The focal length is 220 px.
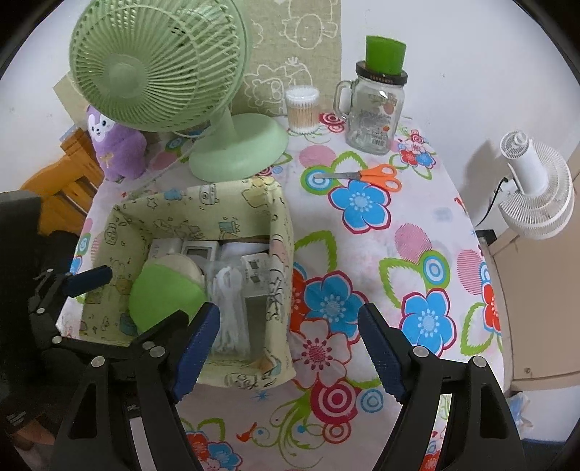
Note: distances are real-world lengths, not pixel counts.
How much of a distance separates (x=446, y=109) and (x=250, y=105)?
0.445 metres

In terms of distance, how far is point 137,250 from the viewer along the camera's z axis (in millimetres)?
230

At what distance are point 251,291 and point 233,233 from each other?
0.075 metres

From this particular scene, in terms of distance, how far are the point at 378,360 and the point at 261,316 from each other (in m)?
0.116

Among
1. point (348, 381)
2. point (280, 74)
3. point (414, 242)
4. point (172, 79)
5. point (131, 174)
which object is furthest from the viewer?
point (131, 174)

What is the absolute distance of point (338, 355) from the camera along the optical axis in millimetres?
203

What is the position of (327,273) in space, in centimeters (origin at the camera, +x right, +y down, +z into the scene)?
(4.3, 2.8, 24.2)

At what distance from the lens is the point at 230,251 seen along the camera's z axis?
0.831 feet

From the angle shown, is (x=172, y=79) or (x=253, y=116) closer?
(x=172, y=79)

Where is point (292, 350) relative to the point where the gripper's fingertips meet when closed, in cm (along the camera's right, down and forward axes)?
(0.3, 6.7, 8.0)

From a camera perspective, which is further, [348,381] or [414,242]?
[414,242]

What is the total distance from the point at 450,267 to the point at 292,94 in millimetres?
343

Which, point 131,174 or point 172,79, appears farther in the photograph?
point 131,174

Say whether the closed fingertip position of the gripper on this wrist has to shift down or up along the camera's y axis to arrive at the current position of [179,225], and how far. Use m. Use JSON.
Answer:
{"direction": "up", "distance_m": 0.061}

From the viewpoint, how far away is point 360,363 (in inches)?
7.73

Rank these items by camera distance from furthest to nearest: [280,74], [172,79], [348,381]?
[280,74]
[348,381]
[172,79]

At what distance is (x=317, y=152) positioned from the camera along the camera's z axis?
32.8cm

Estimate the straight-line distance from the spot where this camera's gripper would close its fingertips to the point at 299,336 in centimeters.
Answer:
10.2

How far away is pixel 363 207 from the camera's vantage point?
10.85 inches

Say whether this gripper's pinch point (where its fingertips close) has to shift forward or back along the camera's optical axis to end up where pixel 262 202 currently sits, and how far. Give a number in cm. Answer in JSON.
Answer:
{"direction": "forward", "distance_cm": 6.4}

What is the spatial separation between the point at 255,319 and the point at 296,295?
6.8 centimetres

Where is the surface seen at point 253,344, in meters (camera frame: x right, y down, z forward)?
(-0.028, 0.077, 0.166)

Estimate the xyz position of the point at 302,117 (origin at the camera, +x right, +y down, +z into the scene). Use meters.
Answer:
(0.023, -0.216, 0.326)

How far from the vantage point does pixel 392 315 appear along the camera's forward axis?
21.4 centimetres

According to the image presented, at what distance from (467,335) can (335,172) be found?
0.285m

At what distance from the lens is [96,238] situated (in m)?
0.305

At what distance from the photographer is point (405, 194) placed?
0.918 feet
